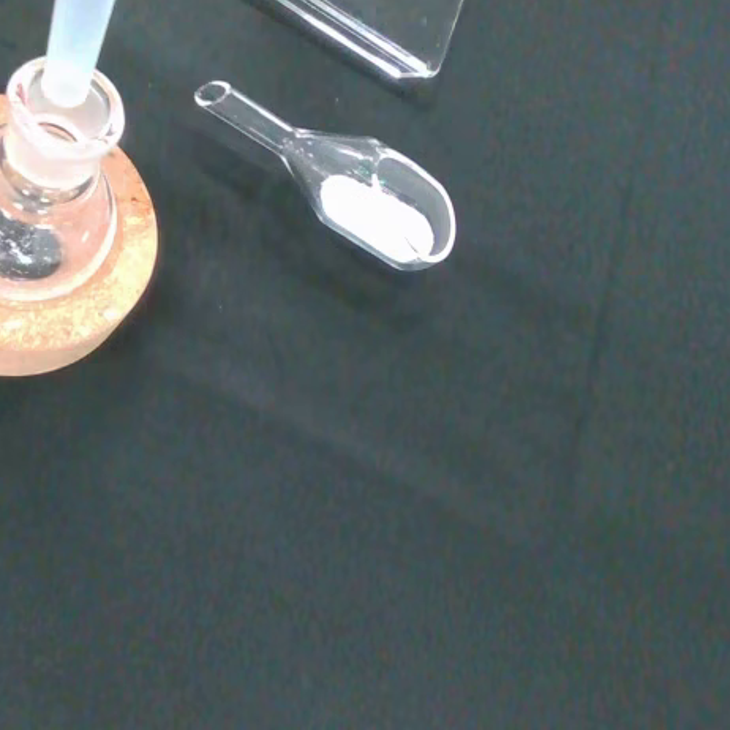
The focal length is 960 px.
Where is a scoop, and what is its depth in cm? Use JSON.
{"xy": [367, 191], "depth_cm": 35.0}
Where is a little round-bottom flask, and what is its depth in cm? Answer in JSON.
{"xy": [24, 207], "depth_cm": 25.7}
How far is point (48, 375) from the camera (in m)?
0.296
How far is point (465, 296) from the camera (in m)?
0.374
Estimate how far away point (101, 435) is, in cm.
29.7
